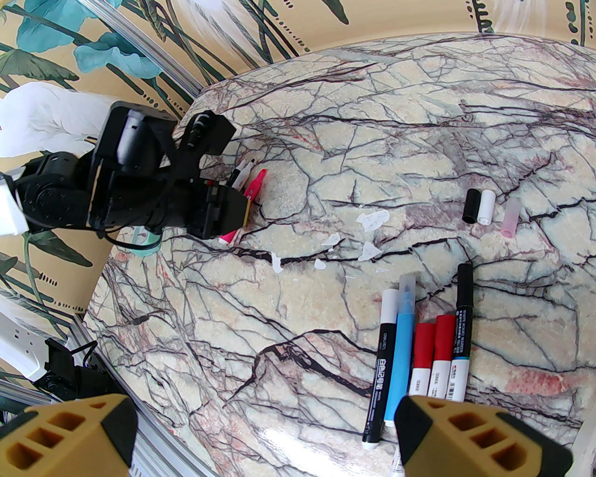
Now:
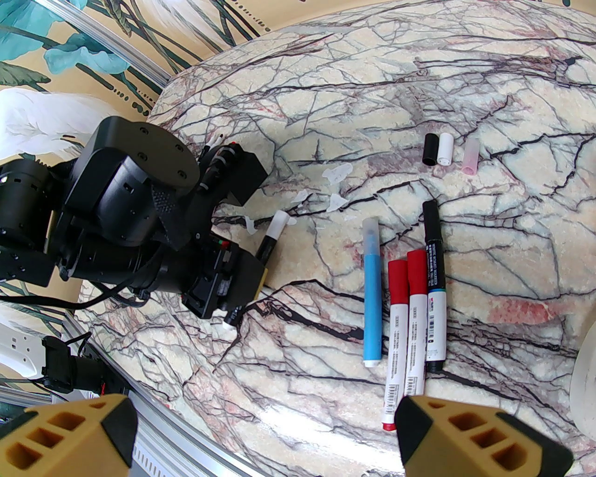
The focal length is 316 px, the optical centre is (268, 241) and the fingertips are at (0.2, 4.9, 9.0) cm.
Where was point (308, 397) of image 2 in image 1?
[318, 446]
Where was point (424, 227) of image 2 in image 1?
[457, 290]
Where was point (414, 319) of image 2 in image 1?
[435, 385]
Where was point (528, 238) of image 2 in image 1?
[555, 309]
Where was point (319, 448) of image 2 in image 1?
out of view
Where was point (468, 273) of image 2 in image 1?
[493, 341]
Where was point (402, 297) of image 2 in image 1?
[426, 362]
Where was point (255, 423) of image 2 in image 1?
[261, 463]
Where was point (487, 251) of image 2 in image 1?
[514, 320]
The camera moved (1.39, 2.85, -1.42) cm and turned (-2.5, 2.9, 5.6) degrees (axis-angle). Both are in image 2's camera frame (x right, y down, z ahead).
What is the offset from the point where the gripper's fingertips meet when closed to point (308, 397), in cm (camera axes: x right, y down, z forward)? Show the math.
Match in image 1: (318, 446)
Lens distortion: too large to triangulate
Estimated depth: about 26.4 cm
Right of the camera: about 3.7 cm
Down from the camera: about 14.5 cm
From the fingertips = (right, down, depth) - fingertips = (3.7, 14.5, 26.4) - (0.2, 4.9, 9.0) = (3.5, 9.6, 17.4) cm
Between the fingers? no
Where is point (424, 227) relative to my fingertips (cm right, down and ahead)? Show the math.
Match in image 1: (457, 290)
Lens distortion: too large to triangulate
Estimated depth: about 24.7 cm
Right of the camera: about 13.5 cm
Down from the camera: about -1.2 cm
From the fingertips = (right, down, depth) - fingertips = (13.5, -1.2, 24.7) - (0.2, 4.9, 9.0) = (13.3, -6.1, 15.7) cm
Between the fingers? no
